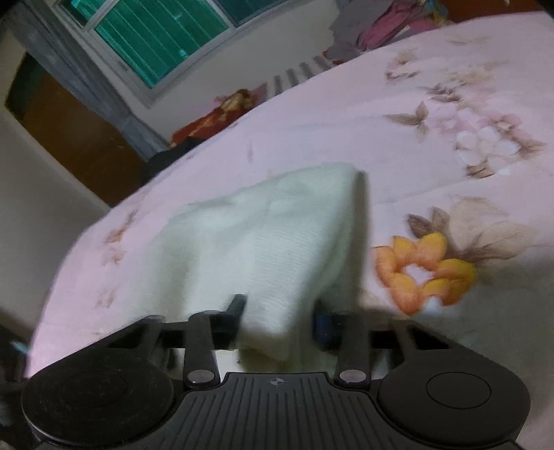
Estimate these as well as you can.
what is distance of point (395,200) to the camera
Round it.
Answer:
Approximately 17 cm
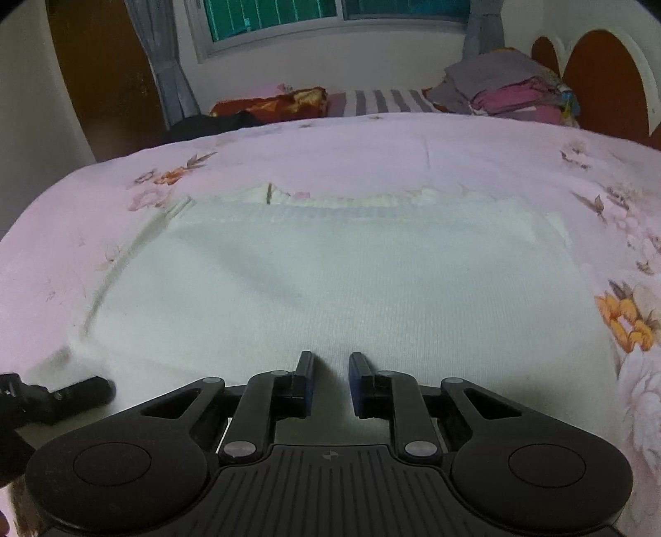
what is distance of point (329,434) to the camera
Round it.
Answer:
Approximately 12 cm
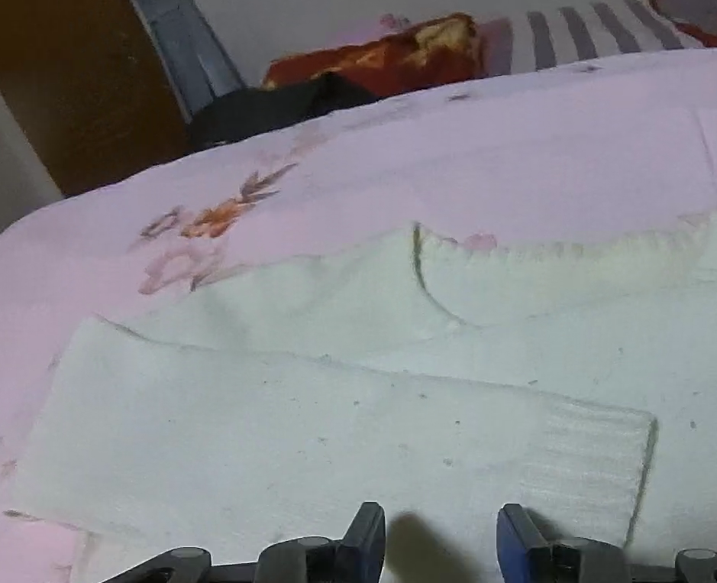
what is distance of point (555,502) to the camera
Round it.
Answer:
Approximately 16 cm
